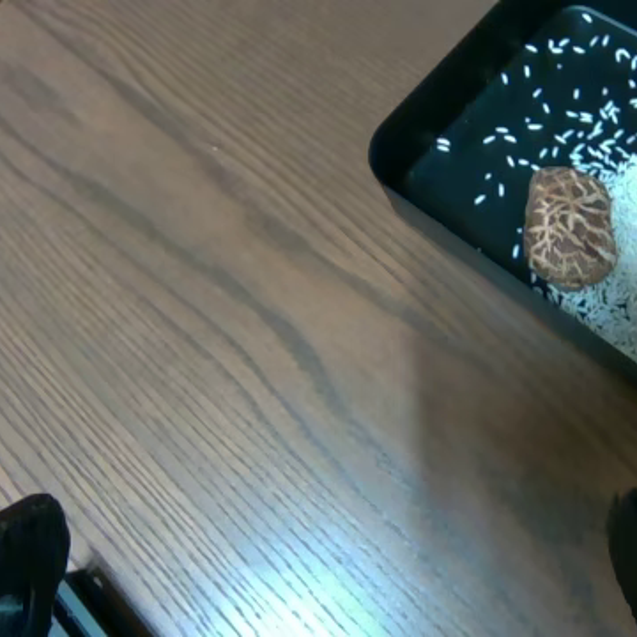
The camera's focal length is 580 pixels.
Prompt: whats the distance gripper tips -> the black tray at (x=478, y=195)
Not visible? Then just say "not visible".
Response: 24.2 cm

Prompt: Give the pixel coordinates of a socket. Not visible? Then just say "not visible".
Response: not visible

